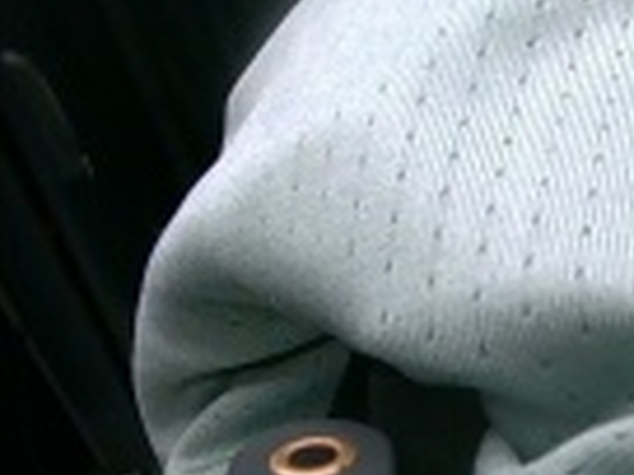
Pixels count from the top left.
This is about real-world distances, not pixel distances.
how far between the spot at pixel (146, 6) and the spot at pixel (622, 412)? 1.926 m
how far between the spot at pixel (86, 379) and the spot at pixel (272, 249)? 1.376 m
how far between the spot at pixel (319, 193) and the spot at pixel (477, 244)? 0.014 m
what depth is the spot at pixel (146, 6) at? 1.921 m
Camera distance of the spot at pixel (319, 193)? 0.080 m
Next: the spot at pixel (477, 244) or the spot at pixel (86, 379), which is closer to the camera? the spot at pixel (477, 244)
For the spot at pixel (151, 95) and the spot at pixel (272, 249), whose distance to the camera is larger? the spot at pixel (151, 95)
